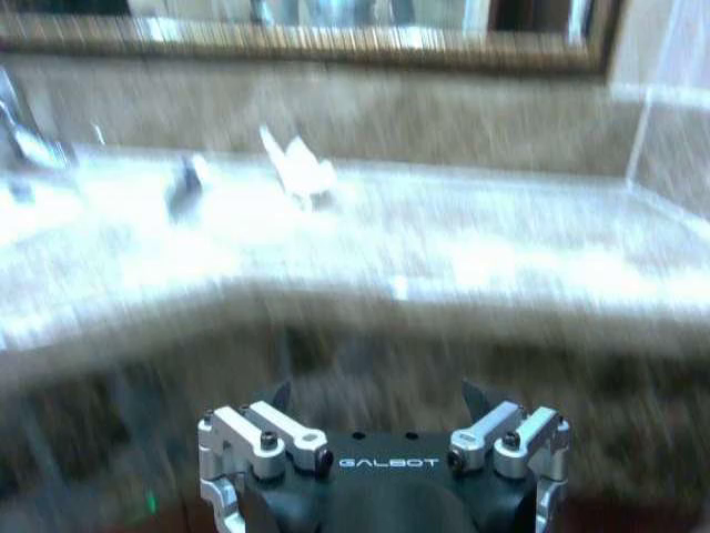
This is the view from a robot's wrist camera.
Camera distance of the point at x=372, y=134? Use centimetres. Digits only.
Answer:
63.3
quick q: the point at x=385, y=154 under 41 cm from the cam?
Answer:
no
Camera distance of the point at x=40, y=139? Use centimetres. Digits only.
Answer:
66.5
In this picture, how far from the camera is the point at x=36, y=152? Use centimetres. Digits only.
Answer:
64.1
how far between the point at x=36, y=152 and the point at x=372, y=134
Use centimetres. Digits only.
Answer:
60.2
